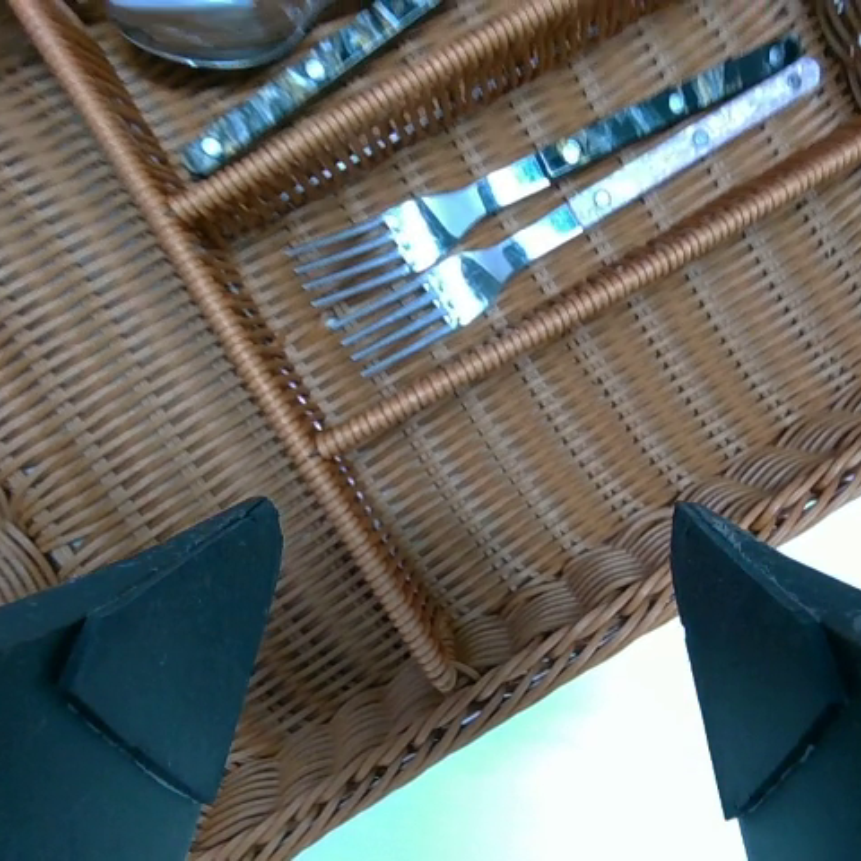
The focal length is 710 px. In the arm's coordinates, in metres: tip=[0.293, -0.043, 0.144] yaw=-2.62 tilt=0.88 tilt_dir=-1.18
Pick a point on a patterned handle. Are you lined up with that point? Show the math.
Patterned handle: pixel (748, 70)
Spot straight below the gripper: (434, 474)
Error right in the picture ≈ 0.119 m
Error up in the picture ≈ 0.157 m
Picture right, in the arm's axes = (cos(yaw), sin(yaw)) = (cos(-2.62), sin(-2.62)) = (-0.867, -0.498)
Picture up, in the arm's axes = (-sin(yaw), cos(yaw)) = (0.498, -0.867)
Move = error right × picture right + error up × picture up = 0.119 × (-0.867, -0.498) + 0.157 × (0.498, -0.867) = (-0.025, -0.195) m
Target = tip + move = (0.293, -0.043) + (-0.025, -0.195) = (0.268, -0.238) m
Distance to move = √((-0.025)² + (-0.195)²) = 0.197 m
Lined up (within 0.02 m)? 0.197 ≥ 0.02, so no
